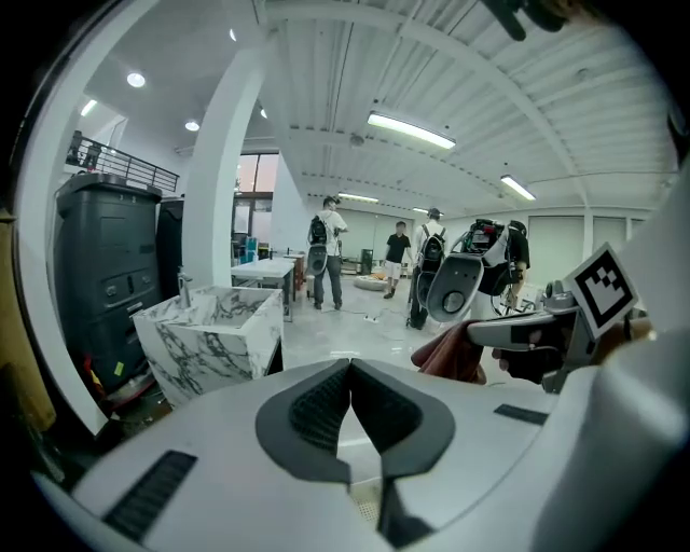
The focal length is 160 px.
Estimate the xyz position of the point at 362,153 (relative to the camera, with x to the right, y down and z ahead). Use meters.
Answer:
(0.278, -2.390, 2.702)

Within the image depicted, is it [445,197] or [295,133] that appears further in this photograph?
[445,197]

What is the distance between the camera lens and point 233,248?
131.52 inches

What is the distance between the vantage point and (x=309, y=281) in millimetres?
3154

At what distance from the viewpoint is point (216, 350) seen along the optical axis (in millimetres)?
354

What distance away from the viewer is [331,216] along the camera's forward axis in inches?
93.39

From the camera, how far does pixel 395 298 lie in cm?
364.3

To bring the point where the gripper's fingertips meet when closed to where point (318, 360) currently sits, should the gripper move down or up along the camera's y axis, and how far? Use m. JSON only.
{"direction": "down", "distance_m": 0.722}

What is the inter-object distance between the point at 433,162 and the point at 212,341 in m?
3.831

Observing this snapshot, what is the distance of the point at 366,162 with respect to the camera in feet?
9.876

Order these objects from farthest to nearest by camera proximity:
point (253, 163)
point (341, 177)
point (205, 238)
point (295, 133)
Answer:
1. point (253, 163)
2. point (341, 177)
3. point (295, 133)
4. point (205, 238)

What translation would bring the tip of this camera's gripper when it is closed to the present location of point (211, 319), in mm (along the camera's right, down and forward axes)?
(-674, 153, 540)

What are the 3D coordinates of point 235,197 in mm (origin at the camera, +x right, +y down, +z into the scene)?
(-4101, -2908, 4922)

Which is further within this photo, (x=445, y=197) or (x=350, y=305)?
(x=445, y=197)

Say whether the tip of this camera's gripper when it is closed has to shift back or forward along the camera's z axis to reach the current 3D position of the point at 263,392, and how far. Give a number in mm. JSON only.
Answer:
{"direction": "back", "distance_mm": 47}

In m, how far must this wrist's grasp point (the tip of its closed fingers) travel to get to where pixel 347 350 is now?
1.657

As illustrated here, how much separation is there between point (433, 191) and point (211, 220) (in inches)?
190.51

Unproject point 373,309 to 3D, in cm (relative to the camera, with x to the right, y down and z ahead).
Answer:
(44.4, 57.2, 282.3)

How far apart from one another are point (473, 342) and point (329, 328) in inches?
79.52

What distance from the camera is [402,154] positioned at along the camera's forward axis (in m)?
2.416

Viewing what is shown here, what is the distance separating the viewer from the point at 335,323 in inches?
86.36

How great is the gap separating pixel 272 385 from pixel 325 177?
4.687 metres

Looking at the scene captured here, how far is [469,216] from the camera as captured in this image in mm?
4376

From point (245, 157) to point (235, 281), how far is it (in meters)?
6.219

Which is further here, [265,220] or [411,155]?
[265,220]

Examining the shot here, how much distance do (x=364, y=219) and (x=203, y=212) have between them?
5273 millimetres

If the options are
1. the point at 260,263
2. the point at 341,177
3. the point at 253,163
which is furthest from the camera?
the point at 253,163
